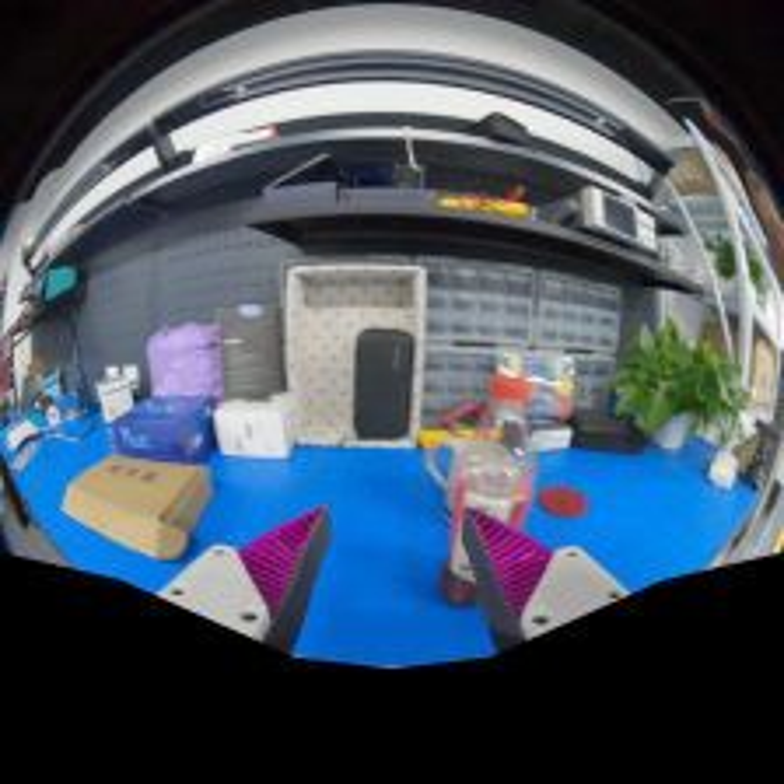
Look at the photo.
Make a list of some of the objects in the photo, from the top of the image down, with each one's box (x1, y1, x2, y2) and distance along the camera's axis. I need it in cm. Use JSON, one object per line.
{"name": "beige fabric storage bin", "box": [284, 262, 427, 448], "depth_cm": 59.6}
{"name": "dark gray box", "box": [217, 304, 287, 399], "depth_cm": 56.5}
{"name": "purple plastic bag", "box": [147, 322, 224, 402], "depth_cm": 54.9}
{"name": "black case", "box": [354, 329, 413, 438], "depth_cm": 56.9}
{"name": "plastic bottle", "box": [438, 374, 536, 606], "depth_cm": 20.6}
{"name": "blue box", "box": [108, 396, 217, 462], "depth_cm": 41.2}
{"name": "white box", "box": [214, 399, 294, 458], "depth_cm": 52.3}
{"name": "black case", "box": [570, 410, 648, 455], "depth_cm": 54.5}
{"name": "white box", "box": [532, 424, 574, 452], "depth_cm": 57.5}
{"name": "red round coaster", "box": [539, 486, 588, 518], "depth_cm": 40.8}

